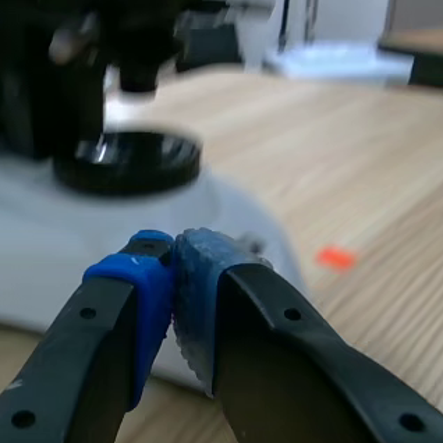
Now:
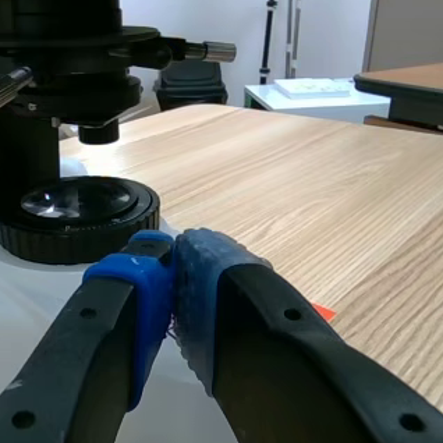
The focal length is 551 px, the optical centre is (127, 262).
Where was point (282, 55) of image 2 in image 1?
[300, 21]
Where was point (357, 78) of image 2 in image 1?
[380, 42]
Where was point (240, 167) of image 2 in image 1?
[263, 129]
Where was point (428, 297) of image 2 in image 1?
out of view
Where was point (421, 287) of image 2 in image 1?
[439, 236]
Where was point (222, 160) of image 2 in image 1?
[245, 123]
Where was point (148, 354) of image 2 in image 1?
on the gripper
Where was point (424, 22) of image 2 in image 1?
out of view
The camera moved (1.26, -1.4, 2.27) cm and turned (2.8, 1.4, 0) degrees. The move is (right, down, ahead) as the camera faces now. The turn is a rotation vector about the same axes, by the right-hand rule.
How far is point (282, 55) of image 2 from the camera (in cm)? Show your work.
Same point in image 1: (300, 21)
Lens distortion: small
With the camera's turn undone = (300, 21) rotated by (-2.8, -1.4, 0) degrees = (282, 54)
Disparity in y = 54 - 55 = -1 px, too small to triangulate
Estimated depth ≈ 260.1 cm
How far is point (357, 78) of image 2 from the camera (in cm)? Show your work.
Same point in image 1: (380, 42)
Lens distortion: small
With the camera's turn undone = (380, 42) rotated by (-2.8, -1.4, 0) degrees = (360, 75)
Disparity in x = 360 - 357 = 3 px, too small to triangulate
Estimated depth ≈ 91.5 cm
